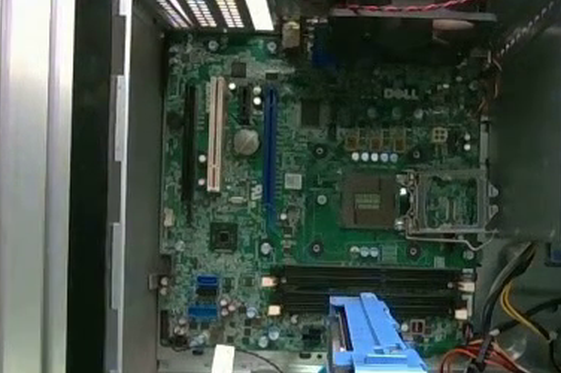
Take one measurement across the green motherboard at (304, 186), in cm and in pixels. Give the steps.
Actual size ≈ 24.5 cm
Opposite edges: (163, 182), (490, 193)
Size in the image = √((490 − 163)² + (193 − 182)²) = 327 px
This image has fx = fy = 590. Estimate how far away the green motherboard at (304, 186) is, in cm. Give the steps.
Depth = focal length × actual size ÷ size in the image = 590 × 24.5 ÷ 327 = 44.2 cm
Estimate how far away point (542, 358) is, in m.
0.463
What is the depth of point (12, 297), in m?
0.469
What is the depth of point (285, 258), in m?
0.453
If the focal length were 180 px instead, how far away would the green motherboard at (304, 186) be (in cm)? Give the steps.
Depth = focal length × actual size ÷ size in the image = 180 × 24.5 ÷ 327 = 13.5 cm
